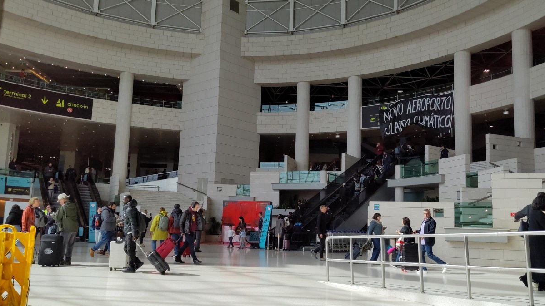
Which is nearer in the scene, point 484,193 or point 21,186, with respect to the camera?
point 484,193

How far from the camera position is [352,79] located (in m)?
29.9

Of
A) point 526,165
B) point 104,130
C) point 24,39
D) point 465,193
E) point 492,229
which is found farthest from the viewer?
point 104,130

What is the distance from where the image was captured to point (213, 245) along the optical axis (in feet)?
71.9

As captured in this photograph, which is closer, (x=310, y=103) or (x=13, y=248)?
(x=13, y=248)

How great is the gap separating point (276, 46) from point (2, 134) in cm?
1775

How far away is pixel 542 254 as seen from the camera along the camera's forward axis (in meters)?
6.16

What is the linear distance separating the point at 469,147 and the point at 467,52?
5.10 metres

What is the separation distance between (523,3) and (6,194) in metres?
26.9

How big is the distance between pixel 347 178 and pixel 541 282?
57.9 ft

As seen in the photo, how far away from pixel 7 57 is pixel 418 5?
24414mm

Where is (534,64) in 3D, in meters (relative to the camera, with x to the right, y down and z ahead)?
(12.83, -4.33, 23.41)

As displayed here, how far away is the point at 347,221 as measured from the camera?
2053 cm

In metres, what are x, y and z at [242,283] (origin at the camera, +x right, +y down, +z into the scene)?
(-0.53, 2.35, 8.63)

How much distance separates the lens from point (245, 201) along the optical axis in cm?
2404

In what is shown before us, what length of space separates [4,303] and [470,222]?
11584 mm

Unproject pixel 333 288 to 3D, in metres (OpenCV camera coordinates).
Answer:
(1.07, 2.38, 8.39)

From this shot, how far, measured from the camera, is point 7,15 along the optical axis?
26.4 metres

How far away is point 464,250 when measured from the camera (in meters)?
6.11

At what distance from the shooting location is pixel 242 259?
14007mm

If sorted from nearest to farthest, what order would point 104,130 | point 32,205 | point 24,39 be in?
point 32,205
point 24,39
point 104,130

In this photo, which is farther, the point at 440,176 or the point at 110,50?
the point at 110,50

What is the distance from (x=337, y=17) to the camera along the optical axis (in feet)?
100
